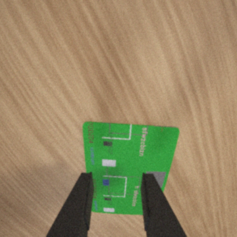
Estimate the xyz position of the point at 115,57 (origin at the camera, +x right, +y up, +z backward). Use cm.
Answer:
(-0.2, 2.8, -8.7)

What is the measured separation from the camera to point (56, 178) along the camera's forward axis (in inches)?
5.06

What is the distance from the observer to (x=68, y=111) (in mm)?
102

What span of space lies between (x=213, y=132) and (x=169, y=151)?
0.028 metres

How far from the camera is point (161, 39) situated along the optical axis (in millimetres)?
81

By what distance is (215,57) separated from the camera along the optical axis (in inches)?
3.27

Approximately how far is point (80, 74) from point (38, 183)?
93 millimetres

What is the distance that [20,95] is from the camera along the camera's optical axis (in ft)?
0.324

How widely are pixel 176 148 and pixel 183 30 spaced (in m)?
0.066

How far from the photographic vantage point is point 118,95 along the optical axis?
96 millimetres

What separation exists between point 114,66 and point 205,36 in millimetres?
46

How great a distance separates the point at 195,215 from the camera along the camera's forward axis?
0.479ft

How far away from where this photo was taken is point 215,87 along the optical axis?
0.091m

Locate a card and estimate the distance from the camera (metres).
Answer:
(125, 162), 0.116 metres

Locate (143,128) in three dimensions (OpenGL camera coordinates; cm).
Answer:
(1.3, -0.6, -10.4)
